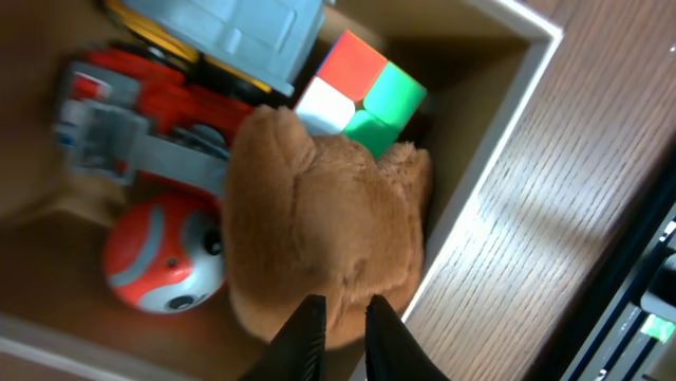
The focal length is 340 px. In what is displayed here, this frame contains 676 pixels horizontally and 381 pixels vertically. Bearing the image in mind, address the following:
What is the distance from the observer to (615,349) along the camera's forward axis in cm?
25.0

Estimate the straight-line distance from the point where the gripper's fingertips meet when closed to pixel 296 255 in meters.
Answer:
0.03

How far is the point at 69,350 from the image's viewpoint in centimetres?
13.3

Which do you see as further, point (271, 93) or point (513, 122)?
point (271, 93)

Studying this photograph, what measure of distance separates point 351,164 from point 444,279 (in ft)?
0.50

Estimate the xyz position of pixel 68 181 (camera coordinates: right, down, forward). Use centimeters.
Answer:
(-16.5, -0.6, 20.6)

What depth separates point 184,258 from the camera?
0.497ft

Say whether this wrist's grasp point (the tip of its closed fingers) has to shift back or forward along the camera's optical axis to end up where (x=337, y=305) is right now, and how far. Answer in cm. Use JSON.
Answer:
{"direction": "forward", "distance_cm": 2.2}

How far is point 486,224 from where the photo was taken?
0.24 m

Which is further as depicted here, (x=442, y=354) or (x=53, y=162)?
(x=442, y=354)

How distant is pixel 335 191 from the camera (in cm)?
12.3

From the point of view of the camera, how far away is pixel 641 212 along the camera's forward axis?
243mm

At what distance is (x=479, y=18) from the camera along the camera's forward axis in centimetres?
13.2

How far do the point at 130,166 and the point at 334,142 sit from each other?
0.08 meters

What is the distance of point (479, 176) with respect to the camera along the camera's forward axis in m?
0.13

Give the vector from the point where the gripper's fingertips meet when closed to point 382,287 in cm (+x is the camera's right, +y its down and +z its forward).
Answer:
(1.6, 0.1, 2.8)

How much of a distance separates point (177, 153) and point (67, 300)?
87 millimetres

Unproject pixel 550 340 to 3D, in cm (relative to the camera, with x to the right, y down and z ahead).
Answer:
(16.3, 11.5, 26.3)

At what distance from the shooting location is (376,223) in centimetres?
12.7

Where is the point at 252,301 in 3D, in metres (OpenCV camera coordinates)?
(-0.033, 0.041, 0.128)

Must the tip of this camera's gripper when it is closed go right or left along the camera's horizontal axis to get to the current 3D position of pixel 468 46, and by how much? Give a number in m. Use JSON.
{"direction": "right", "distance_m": 0.060}

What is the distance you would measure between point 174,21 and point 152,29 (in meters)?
0.02

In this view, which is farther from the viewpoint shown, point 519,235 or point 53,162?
point 519,235

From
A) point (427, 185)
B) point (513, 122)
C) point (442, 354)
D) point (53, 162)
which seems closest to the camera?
point (513, 122)

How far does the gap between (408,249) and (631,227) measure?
8.58 inches

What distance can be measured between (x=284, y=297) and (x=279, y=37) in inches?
4.29

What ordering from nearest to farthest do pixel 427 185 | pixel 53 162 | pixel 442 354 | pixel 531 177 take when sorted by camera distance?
pixel 427 185
pixel 53 162
pixel 531 177
pixel 442 354
